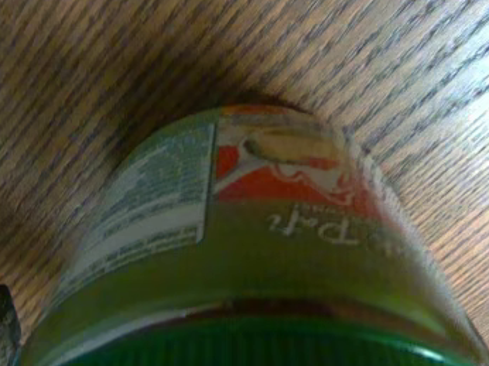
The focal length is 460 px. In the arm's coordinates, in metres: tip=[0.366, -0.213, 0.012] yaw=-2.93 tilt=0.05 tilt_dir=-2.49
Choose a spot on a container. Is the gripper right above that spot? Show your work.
Container: at (253, 284)
Going straight down, the gripper lands at: (255, 247)
Offset right in the image ~ -0.001 m
Offset up in the image ~ 0.036 m (measured in the arm's xy plane; from this camera angle, the point appears below the landing spot)
Image right, in the arm's axes = (cos(yaw), sin(yaw)) = (cos(-2.93), sin(-2.93)) = (-0.978, -0.210)
Image up, in the arm's axes = (-sin(yaw), cos(yaw)) = (0.210, -0.978)
Move = offset right * image right + offset up * image up = -0.001 * (-0.978, -0.210) + 0.036 * (0.210, -0.978) = (0.009, -0.035) m
Target = tip + move = (0.366, -0.213) + (0.009, -0.035) = (0.375, -0.248) m
Length of the move = sqrt(0.009**2 + (-0.035)**2) = 0.036 m
Lined up (within 0.02 m)? 0.036 >= 0.02, so no
